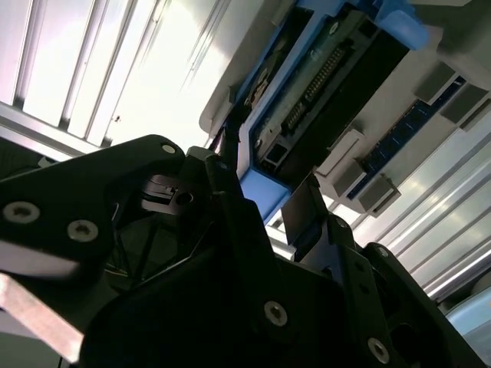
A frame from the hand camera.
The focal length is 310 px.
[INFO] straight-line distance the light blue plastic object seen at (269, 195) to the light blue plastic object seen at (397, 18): 78 mm
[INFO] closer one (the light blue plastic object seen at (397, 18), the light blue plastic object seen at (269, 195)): the light blue plastic object seen at (397, 18)
